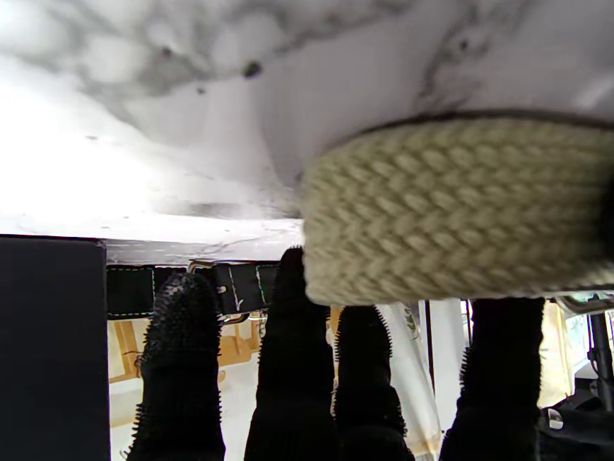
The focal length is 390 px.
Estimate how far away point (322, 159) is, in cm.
8.2
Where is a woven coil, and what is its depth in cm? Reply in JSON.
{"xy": [449, 203], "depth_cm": 7.0}
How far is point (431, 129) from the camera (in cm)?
7.0
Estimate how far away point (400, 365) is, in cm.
137.7
